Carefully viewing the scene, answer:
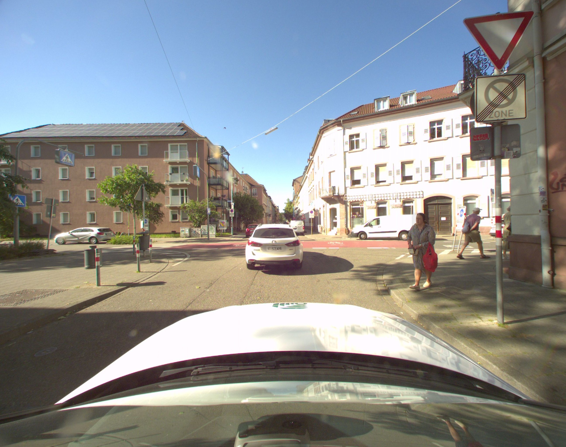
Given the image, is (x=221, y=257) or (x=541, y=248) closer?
(x=541, y=248)

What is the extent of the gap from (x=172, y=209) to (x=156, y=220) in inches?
142

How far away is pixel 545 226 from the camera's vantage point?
395cm

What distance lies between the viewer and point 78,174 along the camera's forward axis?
26.6 m

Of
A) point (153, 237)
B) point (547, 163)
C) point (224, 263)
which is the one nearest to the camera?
point (547, 163)

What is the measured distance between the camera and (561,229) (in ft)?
12.4

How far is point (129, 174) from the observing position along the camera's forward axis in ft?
58.9

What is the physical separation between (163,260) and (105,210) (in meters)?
25.7

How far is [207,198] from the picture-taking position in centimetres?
2499

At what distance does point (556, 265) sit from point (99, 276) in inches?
407

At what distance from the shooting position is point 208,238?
22370mm

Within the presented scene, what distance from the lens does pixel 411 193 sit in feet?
66.4

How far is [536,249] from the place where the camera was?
403 centimetres

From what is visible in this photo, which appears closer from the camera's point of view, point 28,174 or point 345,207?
point 345,207

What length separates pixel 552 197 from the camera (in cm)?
385

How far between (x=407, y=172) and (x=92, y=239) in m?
28.7

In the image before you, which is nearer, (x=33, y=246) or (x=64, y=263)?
(x=64, y=263)

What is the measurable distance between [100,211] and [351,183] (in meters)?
30.7

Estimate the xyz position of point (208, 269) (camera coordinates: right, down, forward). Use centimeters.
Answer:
(-254, 151, 686)

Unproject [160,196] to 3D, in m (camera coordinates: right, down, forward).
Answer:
(-15.86, -3.22, 26.58)

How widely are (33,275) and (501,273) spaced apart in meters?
12.2

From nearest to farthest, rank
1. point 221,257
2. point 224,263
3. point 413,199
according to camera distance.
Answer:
point 224,263
point 221,257
point 413,199

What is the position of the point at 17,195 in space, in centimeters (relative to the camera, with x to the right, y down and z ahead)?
(-1363, -133, 1072)
